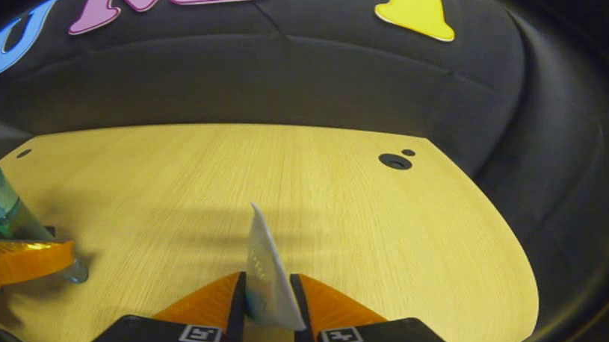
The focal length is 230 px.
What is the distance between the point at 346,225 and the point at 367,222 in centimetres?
2.6

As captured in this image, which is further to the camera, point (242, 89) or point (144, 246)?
point (242, 89)

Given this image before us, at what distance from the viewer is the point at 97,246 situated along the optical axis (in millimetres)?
150

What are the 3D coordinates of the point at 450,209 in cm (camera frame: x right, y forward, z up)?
(22.5, 27.7, -5.2)

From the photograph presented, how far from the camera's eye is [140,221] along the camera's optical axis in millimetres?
195

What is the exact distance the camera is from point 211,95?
1.325ft

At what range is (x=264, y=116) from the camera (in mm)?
457

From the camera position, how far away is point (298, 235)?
0.698ft

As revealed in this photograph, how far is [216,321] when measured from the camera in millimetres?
69

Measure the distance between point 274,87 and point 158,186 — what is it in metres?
0.287

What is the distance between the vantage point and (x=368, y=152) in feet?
1.292

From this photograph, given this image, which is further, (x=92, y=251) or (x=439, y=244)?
(x=439, y=244)

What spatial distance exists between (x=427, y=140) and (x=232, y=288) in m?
0.584

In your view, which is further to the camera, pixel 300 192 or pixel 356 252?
pixel 300 192

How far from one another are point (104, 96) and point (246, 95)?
0.369 meters

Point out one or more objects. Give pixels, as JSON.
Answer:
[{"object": "bottle", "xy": [4, 207]}]

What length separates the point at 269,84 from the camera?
398 millimetres

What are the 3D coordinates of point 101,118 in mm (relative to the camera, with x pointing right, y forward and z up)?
(-519, 390, 195)
